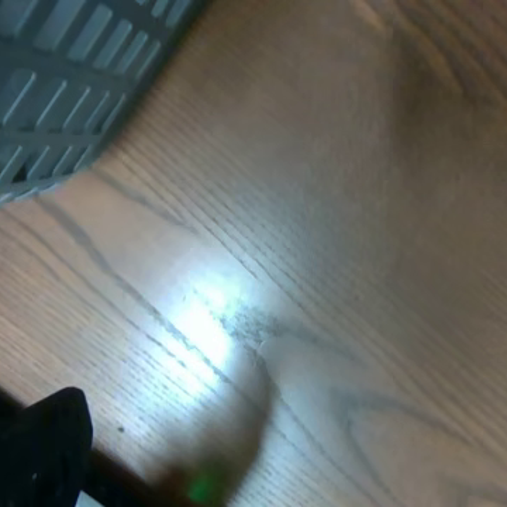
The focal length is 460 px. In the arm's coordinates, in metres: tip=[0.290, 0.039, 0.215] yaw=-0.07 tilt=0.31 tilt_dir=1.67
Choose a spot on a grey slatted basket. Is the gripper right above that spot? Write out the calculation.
Grey slatted basket: at (0, 83)
Spot straight below the gripper: (322, 254)
Gap right in the picture ≈ -0.117 m
Gap up in the picture ≈ 0.083 m
Picture right, in the arm's axes = (cos(yaw), sin(yaw)) = (cos(-0.07), sin(-0.07)) = (0.998, -0.070)
Picture up, in the arm's axes = (-sin(yaw), cos(yaw)) = (0.070, 0.998)
Move = gap right × picture right + gap up × picture up = -0.117 × (0.998, -0.070) + 0.083 × (0.070, 0.998) = (-0.111, 0.091) m
Target = tip + move = (0.290, 0.039) + (-0.111, 0.091) = (0.179, 0.130) m
Distance to move = √((-0.111)² + 0.091²) = 0.144 m
Lined up (within 0.02 m)? 0.144 ≥ 0.02, so no
